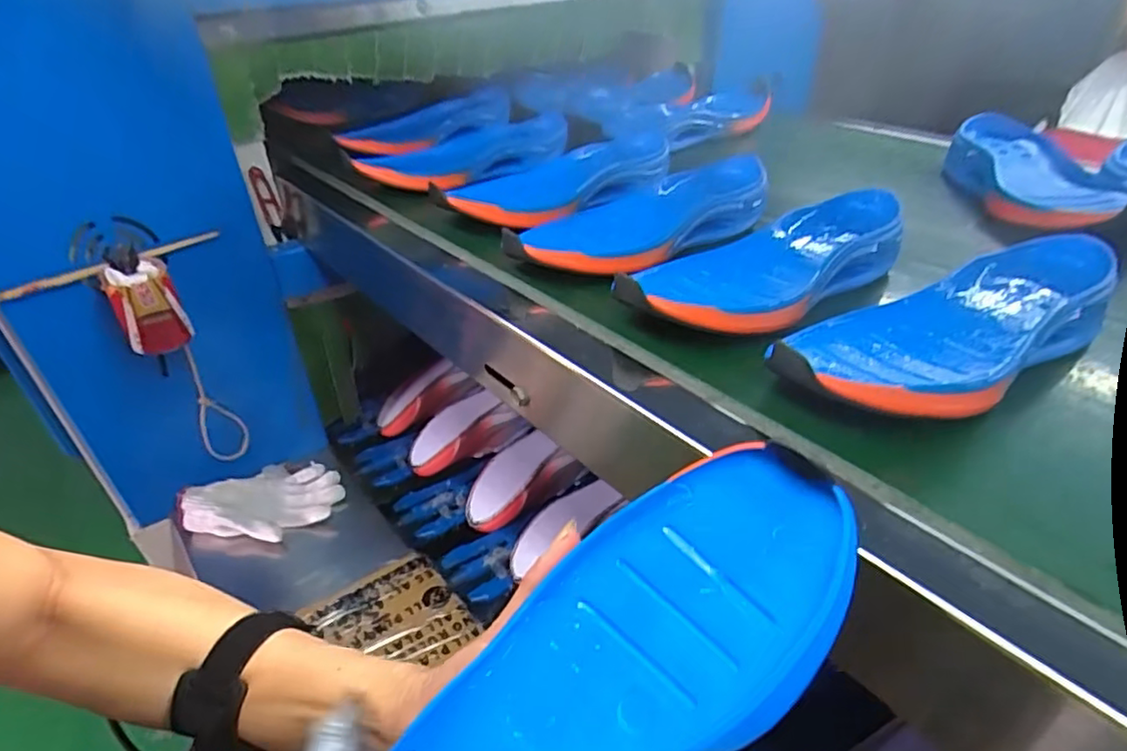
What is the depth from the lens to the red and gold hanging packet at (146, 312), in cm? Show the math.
Opposite edges: (141, 255), (184, 348)
Physical size across the line of sight: about 11.4 cm
Apparent size = sqrt((184 - 141)^2 + (348 - 255)^2) = 102 px
Focal length: about 640 px
Distance from the camera = focal length * physical size / apparent size = 640 * 11.4 / 102 = 71.5 cm
